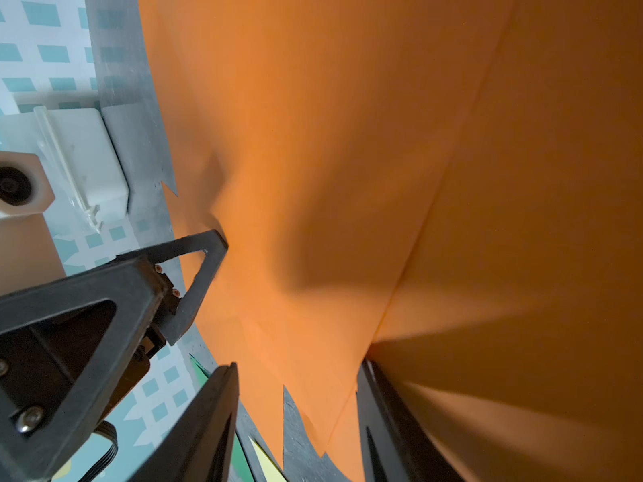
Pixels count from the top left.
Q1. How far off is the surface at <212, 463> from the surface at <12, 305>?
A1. 0.091 m

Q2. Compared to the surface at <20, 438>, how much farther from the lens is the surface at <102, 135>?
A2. 0.311 m

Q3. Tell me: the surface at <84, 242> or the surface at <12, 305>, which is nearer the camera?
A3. The surface at <12, 305>

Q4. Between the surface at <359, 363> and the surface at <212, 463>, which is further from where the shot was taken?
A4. The surface at <359, 363>

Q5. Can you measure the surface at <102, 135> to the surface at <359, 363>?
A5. 0.516 m

